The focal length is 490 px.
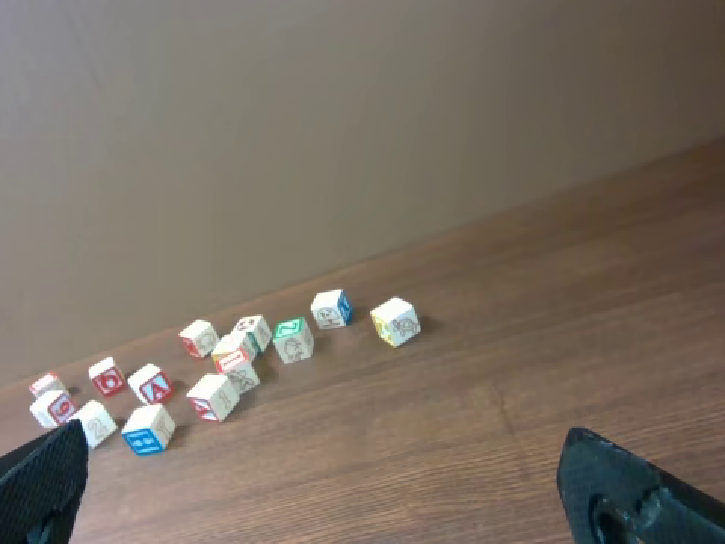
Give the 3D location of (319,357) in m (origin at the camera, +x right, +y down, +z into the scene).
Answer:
(-0.043, 0.084, 0.479)

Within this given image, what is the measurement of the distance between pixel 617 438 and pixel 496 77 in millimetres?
413

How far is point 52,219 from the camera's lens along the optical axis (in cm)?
58.5

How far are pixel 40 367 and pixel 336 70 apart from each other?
23.06 inches

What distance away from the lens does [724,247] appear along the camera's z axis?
1.414 ft

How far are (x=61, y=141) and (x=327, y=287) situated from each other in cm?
36.1

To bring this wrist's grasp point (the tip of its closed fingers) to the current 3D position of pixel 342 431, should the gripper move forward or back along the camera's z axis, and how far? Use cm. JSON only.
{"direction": "forward", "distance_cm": 28.5}

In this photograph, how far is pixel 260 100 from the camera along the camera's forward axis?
1.803 feet

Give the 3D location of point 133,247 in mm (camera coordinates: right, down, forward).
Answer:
(-296, -32, 610)

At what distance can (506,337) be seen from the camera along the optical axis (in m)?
0.417

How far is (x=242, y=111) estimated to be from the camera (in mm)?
553

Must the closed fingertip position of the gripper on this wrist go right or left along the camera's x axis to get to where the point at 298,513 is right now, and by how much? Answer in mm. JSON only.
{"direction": "left", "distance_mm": 35}

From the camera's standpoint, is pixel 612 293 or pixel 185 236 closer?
pixel 612 293

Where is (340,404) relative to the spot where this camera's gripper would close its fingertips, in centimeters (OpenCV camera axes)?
(-1.1, 7.5, 31.3)

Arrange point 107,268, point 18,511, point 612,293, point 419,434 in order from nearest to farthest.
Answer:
point 18,511, point 419,434, point 612,293, point 107,268

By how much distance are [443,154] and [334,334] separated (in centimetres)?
25.7

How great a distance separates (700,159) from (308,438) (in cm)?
54.1

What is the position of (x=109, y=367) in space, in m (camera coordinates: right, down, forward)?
(-0.292, 0.111, 0.541)

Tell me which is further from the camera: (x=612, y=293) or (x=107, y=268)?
(x=107, y=268)

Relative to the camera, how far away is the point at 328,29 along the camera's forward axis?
1.725 ft

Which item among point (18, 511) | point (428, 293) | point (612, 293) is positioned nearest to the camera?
point (18, 511)

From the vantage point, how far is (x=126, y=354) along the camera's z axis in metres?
0.633

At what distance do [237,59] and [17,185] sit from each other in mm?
313

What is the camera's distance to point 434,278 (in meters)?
0.543

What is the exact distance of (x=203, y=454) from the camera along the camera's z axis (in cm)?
40.6

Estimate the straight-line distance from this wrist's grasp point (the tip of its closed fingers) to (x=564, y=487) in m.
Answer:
0.047

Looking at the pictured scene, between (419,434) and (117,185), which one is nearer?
(419,434)
